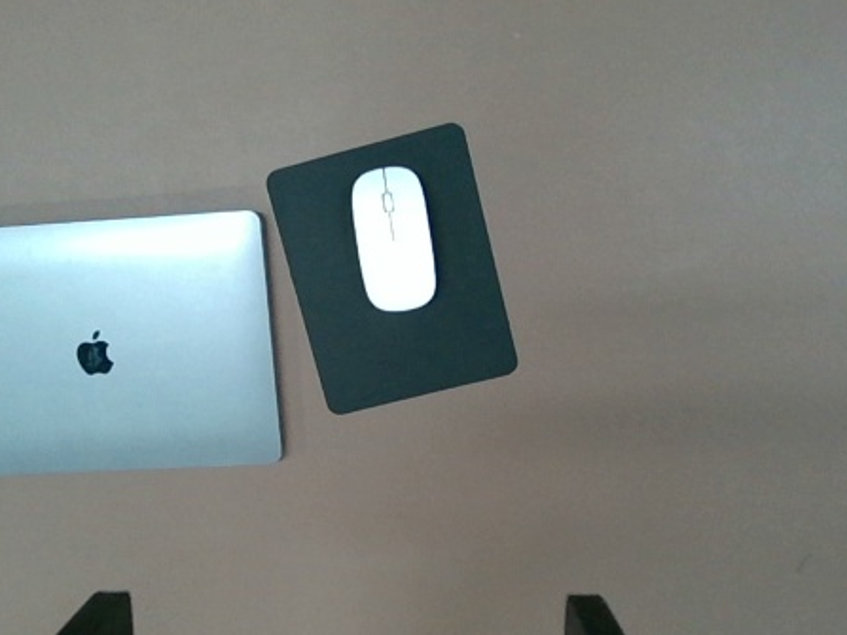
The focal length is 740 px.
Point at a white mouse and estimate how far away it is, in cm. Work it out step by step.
Position in the image: (385, 196)
Endpoints: (383, 167), (404, 310)
Span in pixels = √((404 − 383)² + (310 − 167)²) = 145 px
True span ≈ 11.3 cm
Distance from the camera = focal length × true span ÷ span in pixels = 740 × 11.3 ÷ 145 = 57.7 cm
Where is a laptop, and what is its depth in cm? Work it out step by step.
Position in the image: (88, 345)
Endpoints: (83, 223), (99, 469)
Span in pixels = √((99 − 83)² + (469 − 223)²) = 247 px
True span ≈ 20.9 cm
Distance from the camera = focal length × true span ÷ span in pixels = 740 × 20.9 ÷ 247 = 62.6 cm
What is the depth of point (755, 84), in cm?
56.9
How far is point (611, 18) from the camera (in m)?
0.564
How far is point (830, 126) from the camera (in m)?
0.573
